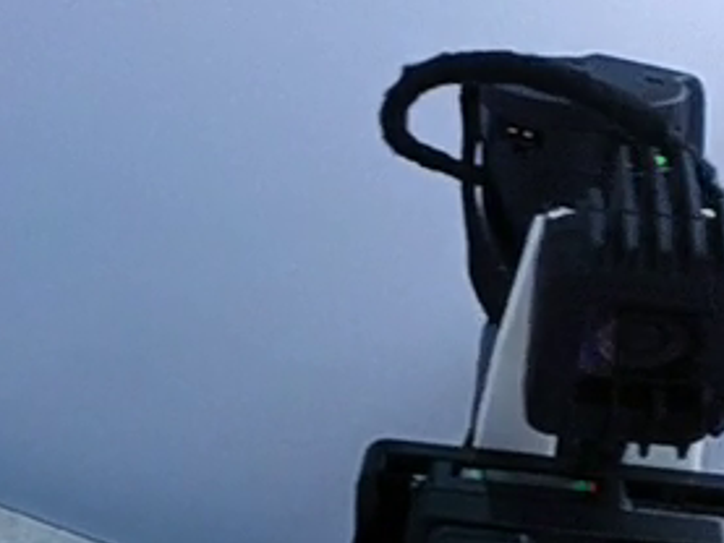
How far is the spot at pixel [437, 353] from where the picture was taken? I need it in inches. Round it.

29 inches

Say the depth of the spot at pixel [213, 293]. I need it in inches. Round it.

30 inches

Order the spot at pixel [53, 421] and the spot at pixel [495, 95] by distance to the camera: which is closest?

The spot at pixel [495, 95]

